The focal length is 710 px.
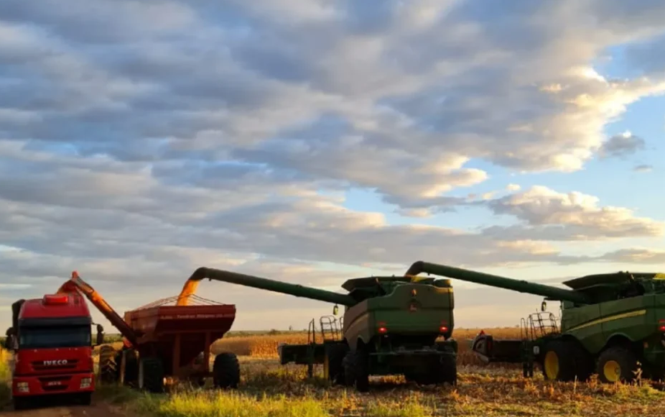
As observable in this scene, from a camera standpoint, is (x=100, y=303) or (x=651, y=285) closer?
(x=651, y=285)

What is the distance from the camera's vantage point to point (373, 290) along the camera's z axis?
21198 millimetres

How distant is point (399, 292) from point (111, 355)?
37.0 feet

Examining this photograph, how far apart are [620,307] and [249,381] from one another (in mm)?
11164

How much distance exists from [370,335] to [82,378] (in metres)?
7.37

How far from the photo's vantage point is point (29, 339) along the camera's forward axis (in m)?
17.7

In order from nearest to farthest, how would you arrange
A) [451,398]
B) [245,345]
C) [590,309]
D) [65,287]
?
[451,398]
[590,309]
[65,287]
[245,345]

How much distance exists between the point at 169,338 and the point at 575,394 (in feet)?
36.2

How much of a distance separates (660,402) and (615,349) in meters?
3.75

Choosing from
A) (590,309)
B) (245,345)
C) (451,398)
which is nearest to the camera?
(451,398)

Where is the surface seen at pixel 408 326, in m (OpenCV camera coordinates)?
(2.05, 3.18, 18.85)

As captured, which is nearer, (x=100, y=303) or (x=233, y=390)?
(x=233, y=390)

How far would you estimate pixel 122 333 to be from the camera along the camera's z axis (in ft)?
73.1

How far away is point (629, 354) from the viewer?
703 inches

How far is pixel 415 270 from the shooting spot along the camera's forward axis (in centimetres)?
2313

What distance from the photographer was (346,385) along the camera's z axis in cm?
1965

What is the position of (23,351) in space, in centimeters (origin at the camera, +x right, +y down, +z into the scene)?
(-756, 351, 1749)

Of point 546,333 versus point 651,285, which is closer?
point 651,285

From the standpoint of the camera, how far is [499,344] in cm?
2254

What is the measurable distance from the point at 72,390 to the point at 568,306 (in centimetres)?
1406

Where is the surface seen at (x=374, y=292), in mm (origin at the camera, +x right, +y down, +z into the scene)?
(1270, 2551, 21242)

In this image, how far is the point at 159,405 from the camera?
15.1m

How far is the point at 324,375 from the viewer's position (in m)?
22.2
